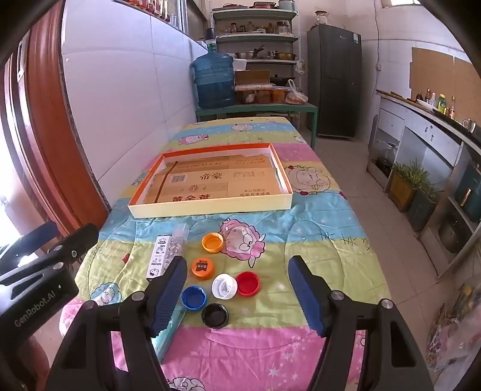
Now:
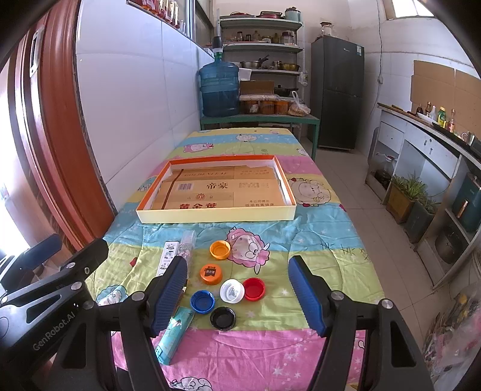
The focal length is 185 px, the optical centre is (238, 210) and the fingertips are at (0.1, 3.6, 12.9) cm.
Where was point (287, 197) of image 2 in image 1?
[283, 185]
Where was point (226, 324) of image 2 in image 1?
[218, 322]
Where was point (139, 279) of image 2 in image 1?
[131, 276]
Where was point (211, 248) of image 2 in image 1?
[203, 241]
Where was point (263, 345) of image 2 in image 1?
[258, 344]
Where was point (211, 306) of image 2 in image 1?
[203, 302]
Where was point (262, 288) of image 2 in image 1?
[256, 283]
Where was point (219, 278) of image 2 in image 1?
[211, 273]
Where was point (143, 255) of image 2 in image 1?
[135, 251]
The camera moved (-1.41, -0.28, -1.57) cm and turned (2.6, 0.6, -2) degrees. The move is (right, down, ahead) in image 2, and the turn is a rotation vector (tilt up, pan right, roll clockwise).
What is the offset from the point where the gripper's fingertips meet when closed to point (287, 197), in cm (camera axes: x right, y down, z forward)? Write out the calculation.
Same point in image 1: (283, 185)
Lens distortion: small
Corrected for the turn = (283, 185) rotated by (-2.6, -0.6, 2) degrees = (281, 195)
Disparity in x = 281 − 287 = -6 px, too small to triangulate
Estimated depth ≈ 37.1 cm
Right of the camera ≈ 10.0 cm
Down from the camera ≈ -2.6 cm
Offset = (right, down, depth) − fingertips = (10.0, -2.6, 37.1) − (0.1, 3.6, 12.9) = (9.9, -6.2, 24.2) cm
Between the fingers? no
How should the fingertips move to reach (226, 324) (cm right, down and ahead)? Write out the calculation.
Same point in image 1: (218, 322)
Lens distortion: too large to triangulate
Estimated depth ≈ 19.2 cm
Right of the camera ≈ -1.5 cm
Down from the camera ≈ 13.8 cm
Offset = (right, down, depth) − fingertips = (-1.5, 13.8, 19.2) − (0.1, 3.6, 12.9) = (-1.6, 10.2, 6.3) cm
Between the fingers? no
